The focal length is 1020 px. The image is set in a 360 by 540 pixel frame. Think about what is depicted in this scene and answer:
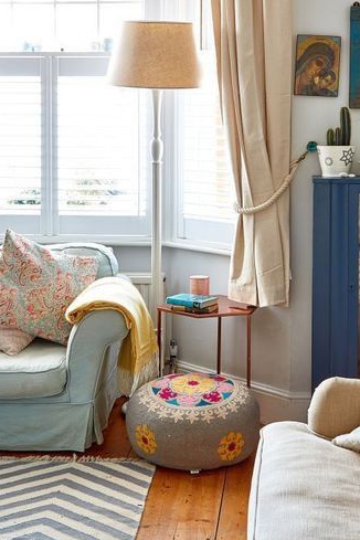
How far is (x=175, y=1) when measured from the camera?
524 centimetres

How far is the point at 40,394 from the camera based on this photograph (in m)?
4.29

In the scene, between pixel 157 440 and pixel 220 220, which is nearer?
pixel 157 440

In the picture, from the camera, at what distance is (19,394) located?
4.28 metres

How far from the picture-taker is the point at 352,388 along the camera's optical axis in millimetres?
3170

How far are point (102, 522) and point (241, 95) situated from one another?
210cm

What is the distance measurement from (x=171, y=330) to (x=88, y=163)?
3.25 feet

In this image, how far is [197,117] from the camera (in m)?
5.24

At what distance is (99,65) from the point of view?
5314 mm

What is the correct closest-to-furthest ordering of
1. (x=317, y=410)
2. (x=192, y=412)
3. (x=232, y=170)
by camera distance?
(x=317, y=410) → (x=192, y=412) → (x=232, y=170)

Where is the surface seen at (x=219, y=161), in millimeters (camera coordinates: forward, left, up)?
(5146, -199, 549)

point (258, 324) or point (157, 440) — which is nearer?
point (157, 440)

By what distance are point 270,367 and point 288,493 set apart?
2.37 metres

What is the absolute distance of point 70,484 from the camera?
4.06m

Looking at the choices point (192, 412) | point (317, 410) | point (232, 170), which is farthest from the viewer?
point (232, 170)

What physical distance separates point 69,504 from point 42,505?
0.32ft

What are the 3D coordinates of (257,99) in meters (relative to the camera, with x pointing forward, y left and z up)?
(4.71, -0.36, 0.79)

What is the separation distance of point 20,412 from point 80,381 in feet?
0.96

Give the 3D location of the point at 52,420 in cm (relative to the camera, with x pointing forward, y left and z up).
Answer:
(435, 54, -63)

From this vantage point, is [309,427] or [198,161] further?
[198,161]

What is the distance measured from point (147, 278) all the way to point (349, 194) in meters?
1.28

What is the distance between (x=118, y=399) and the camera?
5166mm

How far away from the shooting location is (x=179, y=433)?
13.3 feet
